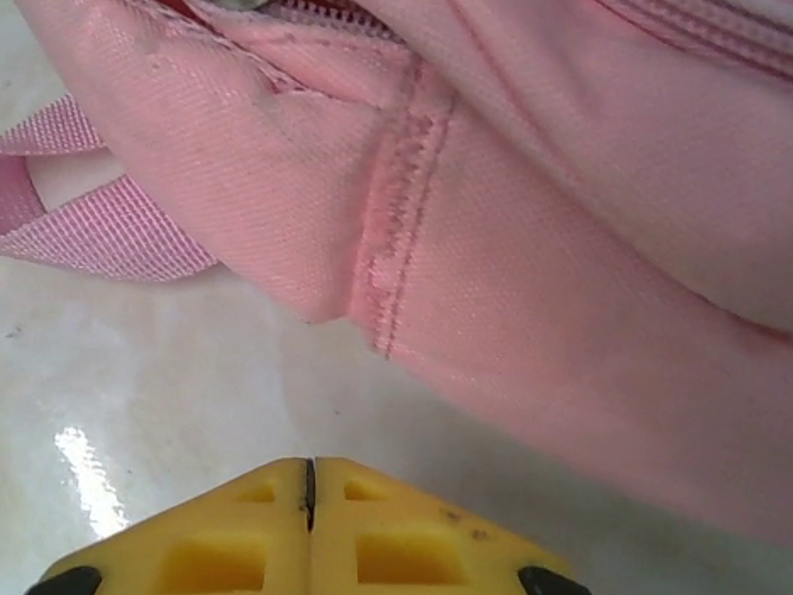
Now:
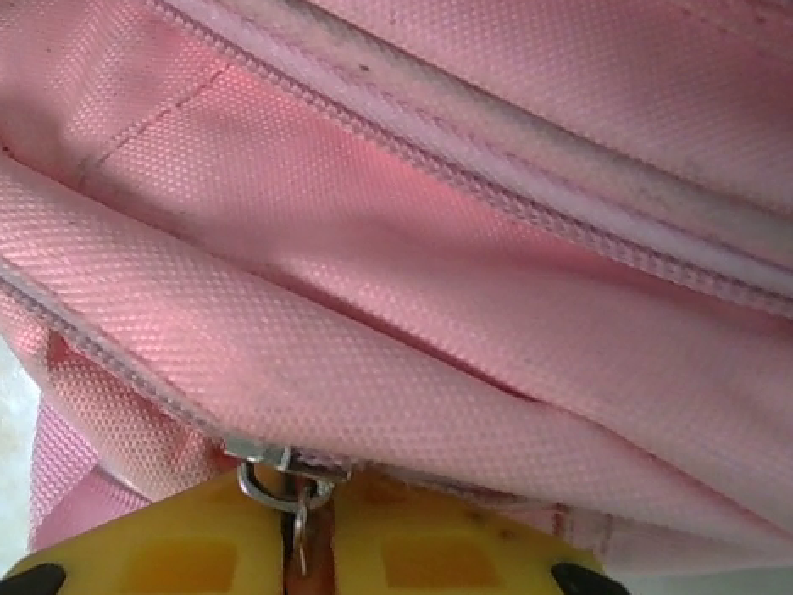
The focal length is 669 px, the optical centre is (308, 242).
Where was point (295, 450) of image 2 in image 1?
moved
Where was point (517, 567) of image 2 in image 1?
on the gripper
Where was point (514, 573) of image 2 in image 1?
on the gripper
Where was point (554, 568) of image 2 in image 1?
on the gripper
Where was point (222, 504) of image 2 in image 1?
on the gripper
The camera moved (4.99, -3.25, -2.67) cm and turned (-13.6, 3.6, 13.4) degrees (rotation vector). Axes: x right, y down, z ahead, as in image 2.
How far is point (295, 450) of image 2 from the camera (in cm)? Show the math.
Same point in image 1: it moved, so can't triangulate
Depth by eye ≈ 7.3 cm
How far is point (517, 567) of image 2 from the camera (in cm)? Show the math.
Same point in image 1: it moves with the camera, so can't triangulate
Depth by eye ≈ 6.4 cm
